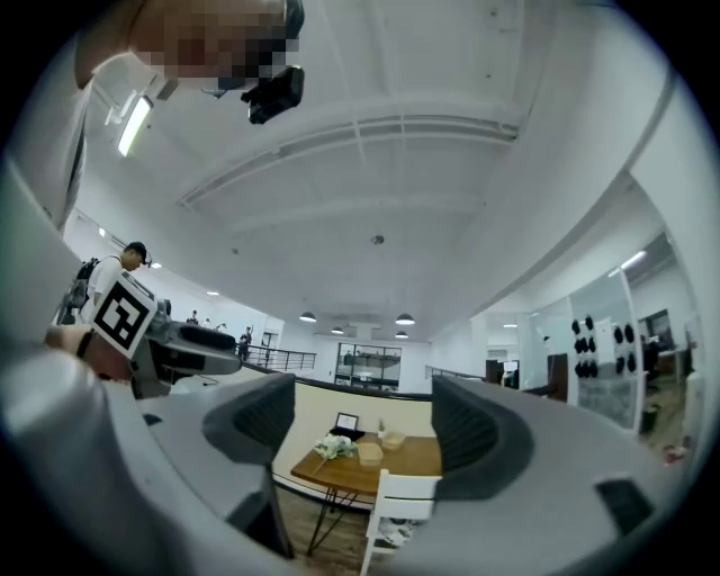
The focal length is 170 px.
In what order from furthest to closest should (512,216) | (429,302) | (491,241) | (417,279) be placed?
(429,302)
(417,279)
(491,241)
(512,216)

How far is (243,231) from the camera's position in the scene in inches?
128.96

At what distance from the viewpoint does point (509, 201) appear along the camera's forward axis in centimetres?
152.4

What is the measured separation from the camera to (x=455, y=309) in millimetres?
3621

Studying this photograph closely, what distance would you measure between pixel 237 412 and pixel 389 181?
107.56 inches

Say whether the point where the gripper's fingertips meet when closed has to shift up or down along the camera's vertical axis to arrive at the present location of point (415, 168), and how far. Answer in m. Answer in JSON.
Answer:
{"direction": "up", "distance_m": 1.730}

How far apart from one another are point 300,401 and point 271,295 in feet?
14.45

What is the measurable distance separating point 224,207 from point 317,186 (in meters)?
2.08

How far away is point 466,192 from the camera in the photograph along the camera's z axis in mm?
2120

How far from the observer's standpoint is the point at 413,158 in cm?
181.1

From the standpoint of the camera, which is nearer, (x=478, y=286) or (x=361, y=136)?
(x=361, y=136)

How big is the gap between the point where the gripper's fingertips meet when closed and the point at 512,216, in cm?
244.7

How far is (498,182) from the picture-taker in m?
1.64

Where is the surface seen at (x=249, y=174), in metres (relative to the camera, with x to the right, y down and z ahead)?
(-1.664, -1.742, 1.949)

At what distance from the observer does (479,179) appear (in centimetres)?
186.9

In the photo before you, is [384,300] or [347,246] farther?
[384,300]

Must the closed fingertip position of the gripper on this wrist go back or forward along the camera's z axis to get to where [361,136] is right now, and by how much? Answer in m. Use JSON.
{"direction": "forward", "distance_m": 1.417}

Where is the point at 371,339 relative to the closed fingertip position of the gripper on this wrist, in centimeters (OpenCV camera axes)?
(42.4, 188.1, 677.6)

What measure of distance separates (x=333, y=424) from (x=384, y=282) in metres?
3.93

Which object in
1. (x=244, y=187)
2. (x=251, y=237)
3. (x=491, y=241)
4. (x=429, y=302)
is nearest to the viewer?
(x=491, y=241)

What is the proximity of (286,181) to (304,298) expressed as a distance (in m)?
4.34

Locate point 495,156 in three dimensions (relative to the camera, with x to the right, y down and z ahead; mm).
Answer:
(1719, -1744, 1493)

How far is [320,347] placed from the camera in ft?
23.83

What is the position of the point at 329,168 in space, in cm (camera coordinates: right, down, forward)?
(-45.9, -175.0, 205.9)

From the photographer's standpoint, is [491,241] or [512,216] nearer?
[512,216]

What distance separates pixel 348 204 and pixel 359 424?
2863mm

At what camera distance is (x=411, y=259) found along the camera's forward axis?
12.143 ft
